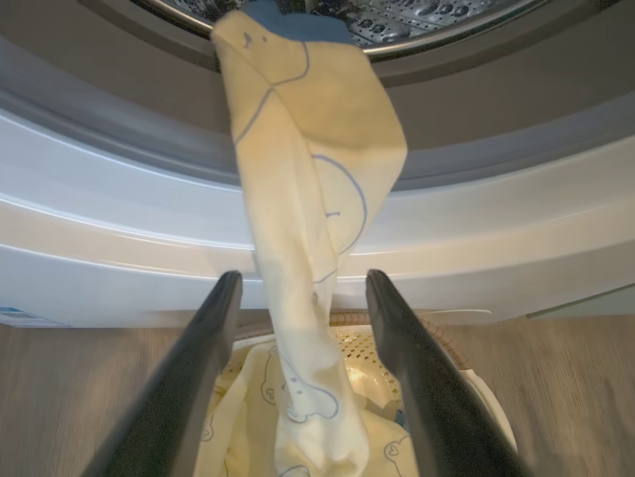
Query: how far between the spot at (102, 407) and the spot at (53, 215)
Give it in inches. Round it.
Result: About 12 in.
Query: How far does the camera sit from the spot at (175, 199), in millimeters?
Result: About 161 mm.
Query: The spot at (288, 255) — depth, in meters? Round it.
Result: About 0.15 m.
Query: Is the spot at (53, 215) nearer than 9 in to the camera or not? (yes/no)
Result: Yes.
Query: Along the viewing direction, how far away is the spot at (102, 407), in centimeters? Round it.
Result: About 36 cm.
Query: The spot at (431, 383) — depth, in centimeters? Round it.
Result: About 7 cm.
